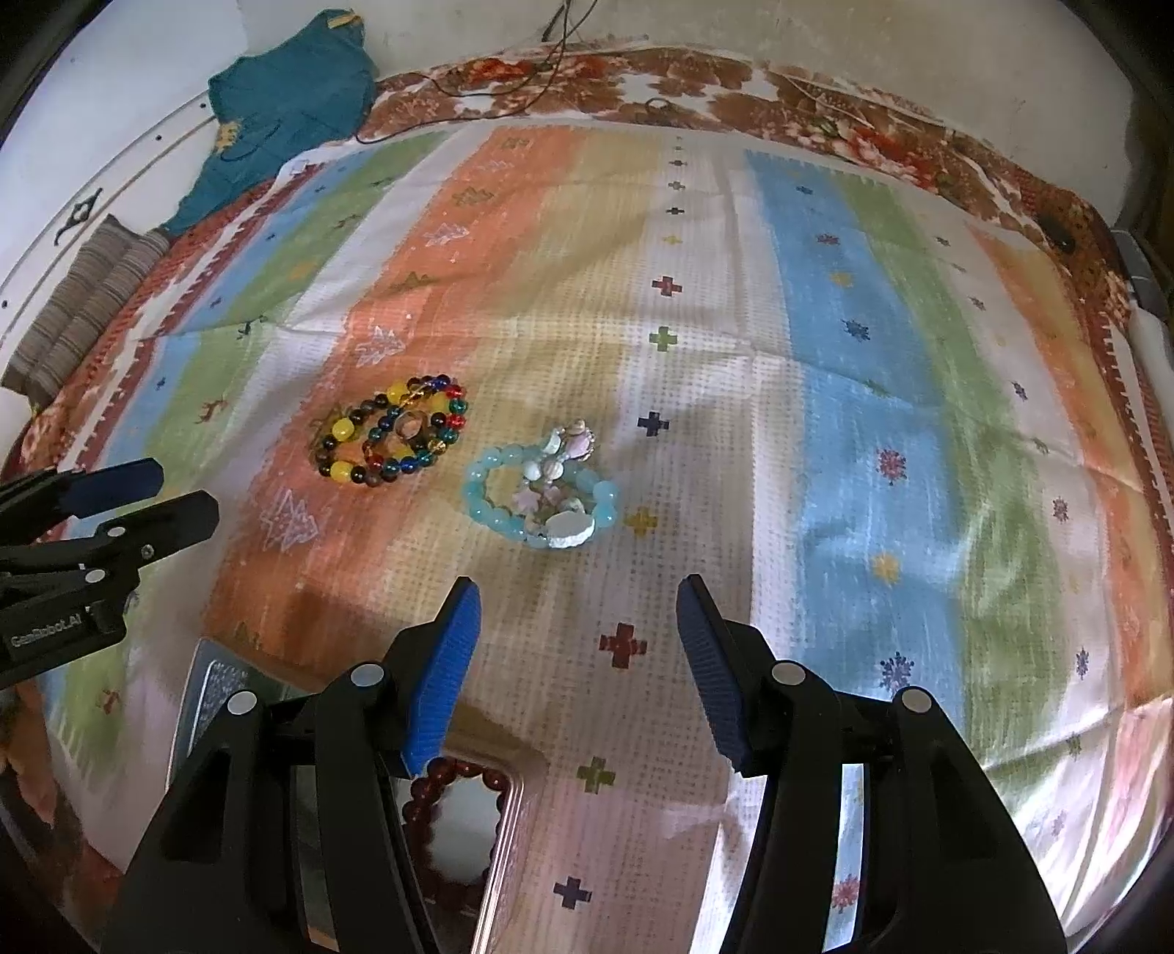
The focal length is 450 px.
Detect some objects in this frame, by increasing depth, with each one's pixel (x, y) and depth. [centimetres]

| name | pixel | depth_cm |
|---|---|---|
| multicolored bead bracelet | [559, 502] | 21.8 |
| multicolored bead bracelet | [427, 414] | 24.9 |

